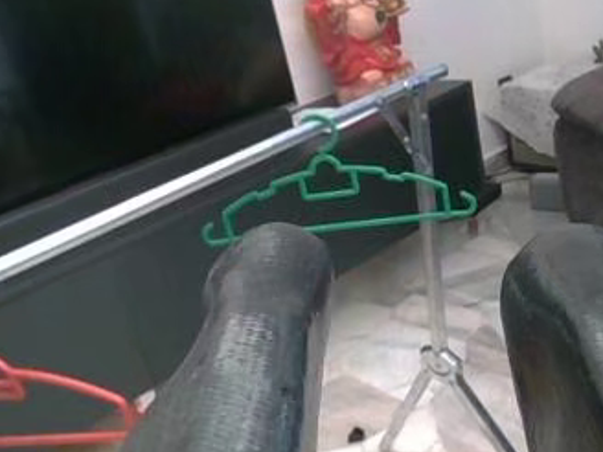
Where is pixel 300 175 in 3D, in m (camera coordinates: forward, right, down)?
(0.947, 0.000, -0.063)

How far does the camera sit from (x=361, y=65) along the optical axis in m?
1.779

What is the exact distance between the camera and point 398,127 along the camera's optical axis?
996 millimetres

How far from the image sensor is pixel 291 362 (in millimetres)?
71

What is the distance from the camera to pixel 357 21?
5.758 ft

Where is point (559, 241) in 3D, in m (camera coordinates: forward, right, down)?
(0.085, 0.031, 0.002)

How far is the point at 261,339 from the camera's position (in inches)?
2.81

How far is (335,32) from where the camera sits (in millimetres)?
1757

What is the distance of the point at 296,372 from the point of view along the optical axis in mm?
71

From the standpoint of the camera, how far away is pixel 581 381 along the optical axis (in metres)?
0.068

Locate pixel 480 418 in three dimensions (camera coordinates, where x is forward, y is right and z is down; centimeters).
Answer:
(111.8, 27.8, 30.0)

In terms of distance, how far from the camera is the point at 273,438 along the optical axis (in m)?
0.062
